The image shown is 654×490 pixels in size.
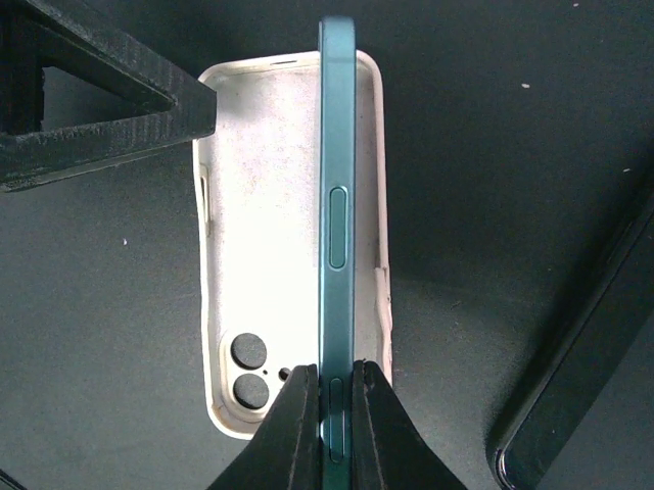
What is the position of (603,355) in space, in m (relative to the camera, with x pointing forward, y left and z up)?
(0.136, -0.097, -0.038)

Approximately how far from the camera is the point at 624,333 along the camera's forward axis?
0.135m

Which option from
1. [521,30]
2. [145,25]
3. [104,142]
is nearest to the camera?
[104,142]

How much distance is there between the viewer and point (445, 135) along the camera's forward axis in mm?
154

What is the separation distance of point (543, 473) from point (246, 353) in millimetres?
122

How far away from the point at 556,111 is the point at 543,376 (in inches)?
3.79

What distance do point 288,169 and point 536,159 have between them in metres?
0.096

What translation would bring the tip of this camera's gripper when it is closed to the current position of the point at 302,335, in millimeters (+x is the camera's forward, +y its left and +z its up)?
(72, 11, -4)

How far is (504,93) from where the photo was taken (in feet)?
0.491

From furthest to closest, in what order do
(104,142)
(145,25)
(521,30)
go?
(145,25)
(521,30)
(104,142)

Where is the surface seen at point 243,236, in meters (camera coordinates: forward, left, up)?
(0.171, 0.034, 0.004)

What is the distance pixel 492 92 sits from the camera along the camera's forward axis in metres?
0.151

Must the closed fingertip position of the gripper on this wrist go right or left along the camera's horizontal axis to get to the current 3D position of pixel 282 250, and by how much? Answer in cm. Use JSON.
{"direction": "left", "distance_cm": 2.0}

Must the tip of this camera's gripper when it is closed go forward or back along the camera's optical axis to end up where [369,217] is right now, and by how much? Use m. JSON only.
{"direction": "forward", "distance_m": 0.065}

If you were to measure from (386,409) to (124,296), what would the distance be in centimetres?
15.5

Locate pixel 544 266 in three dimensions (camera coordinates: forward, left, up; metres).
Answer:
(0.150, -0.083, -0.008)

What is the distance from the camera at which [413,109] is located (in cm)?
15.6

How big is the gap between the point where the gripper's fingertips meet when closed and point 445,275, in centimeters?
7.9

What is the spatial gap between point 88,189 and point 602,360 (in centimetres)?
22.2

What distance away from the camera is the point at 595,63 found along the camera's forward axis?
14.4 cm

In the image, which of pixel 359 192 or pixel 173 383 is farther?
pixel 173 383

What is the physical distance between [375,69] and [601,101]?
83 millimetres

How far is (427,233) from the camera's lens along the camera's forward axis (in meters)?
0.157

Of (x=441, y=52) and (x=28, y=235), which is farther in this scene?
(x=28, y=235)

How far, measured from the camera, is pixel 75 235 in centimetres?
18.8

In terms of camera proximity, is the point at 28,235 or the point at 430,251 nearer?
the point at 430,251

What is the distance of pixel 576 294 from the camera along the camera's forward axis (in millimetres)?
145
